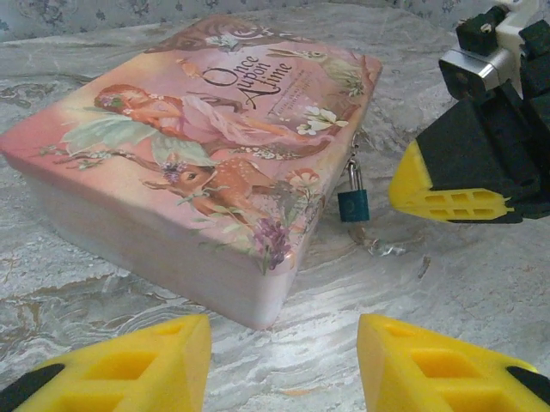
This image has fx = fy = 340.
Distance of the point at column 339, row 88 from the lens?
[A] 0.185 meters
[B] 0.261 meters
[B] 0.261 meters
How much distance lies between the point at column 374, row 300 and the point at column 476, row 213, point to point?
[A] 0.091 meters
[B] 0.025 meters
[C] 0.047 meters
[A] 0.091 meters
From this vantage point, how far off is the point at column 159, row 223?
[A] 0.100 meters
[B] 0.060 meters
[C] 0.036 meters
[D] 0.167 meters
[D] 0.167 meters
Distance, the point at column 339, row 88 to the point at column 274, row 368?
[A] 0.139 meters
[B] 0.204 meters
[C] 0.435 meters
[D] 0.298 meters
[B] 0.204 meters
